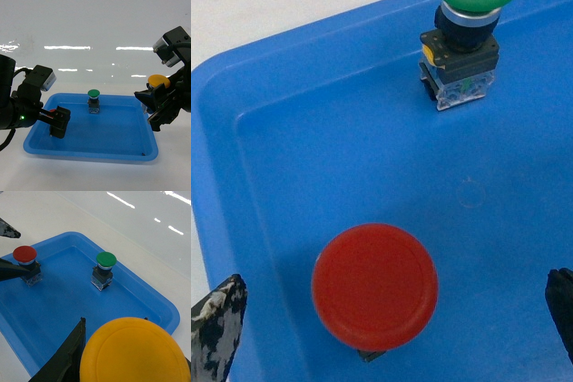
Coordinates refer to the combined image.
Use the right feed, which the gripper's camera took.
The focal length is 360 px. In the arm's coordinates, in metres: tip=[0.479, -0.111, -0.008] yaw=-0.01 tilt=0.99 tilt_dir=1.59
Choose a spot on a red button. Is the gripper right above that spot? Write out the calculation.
Red button: at (375, 287)
Where the gripper would land: (399, 290)
Error right in the image ≈ -0.007 m
Error up in the image ≈ 0.001 m
Image right, in the arm's axes = (cos(yaw), sin(yaw)) = (cos(-0.01), sin(-0.01)) = (1.000, -0.010)
Image up, in the arm's axes = (-sin(yaw), cos(yaw)) = (0.010, 1.000)
Move = error right × image right + error up × image up = -0.007 × (1.000, -0.010) + 0.001 × (0.010, 1.000) = (-0.007, 0.001) m
Goal = tip + move = (0.479, -0.111) + (-0.007, 0.001) = (0.472, -0.110) m
Length of the move = √((-0.007)² + 0.001²) = 0.007 m
Lined up (within 0.02 m)? 0.007 < 0.02, so yes
